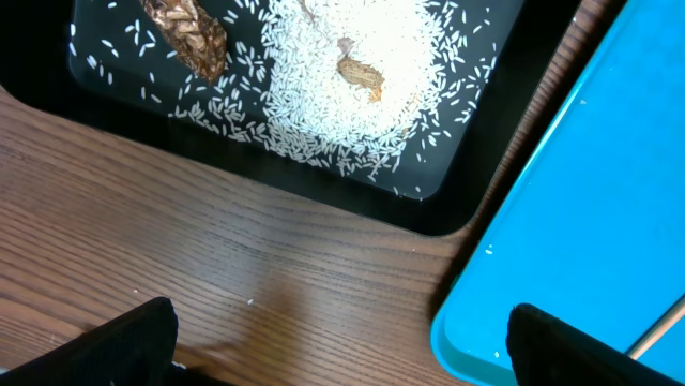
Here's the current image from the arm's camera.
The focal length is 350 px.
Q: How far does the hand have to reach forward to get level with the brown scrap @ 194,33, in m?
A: The remaining forward travel before the fingers are even with the brown scrap @ 194,33 is 0.129 meters.
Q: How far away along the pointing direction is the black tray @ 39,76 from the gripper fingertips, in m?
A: The forward distance from the fingertips along the tool axis to the black tray @ 39,76 is 0.127 meters.
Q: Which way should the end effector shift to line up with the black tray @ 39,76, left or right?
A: Compared with the jaws, the black tray @ 39,76 is off to the left.
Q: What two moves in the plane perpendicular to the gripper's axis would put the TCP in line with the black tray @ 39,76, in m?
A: The sideways and vertical offset from the gripper's axis to the black tray @ 39,76 is 0.167 meters to the left and 0.047 meters up.
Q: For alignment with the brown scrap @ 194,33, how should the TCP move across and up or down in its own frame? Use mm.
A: The in-plane displacement from the gripper axis to the brown scrap @ 194,33 amounts to 78 millimeters to the left and 68 millimeters up.
